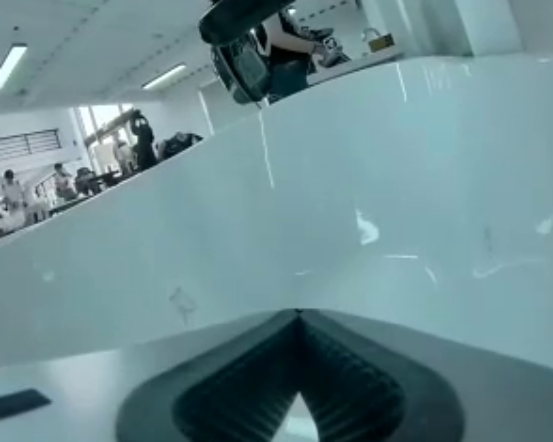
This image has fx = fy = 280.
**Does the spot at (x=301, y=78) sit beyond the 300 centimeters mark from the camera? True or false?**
False.

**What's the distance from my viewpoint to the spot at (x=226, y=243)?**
71.5 centimeters.

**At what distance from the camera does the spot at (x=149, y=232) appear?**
52.4 centimeters.

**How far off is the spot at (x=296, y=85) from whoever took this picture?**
132.7 centimeters.

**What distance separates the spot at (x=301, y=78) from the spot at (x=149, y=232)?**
114.5 centimeters.

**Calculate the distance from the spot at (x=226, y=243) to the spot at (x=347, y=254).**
36.2 centimeters.

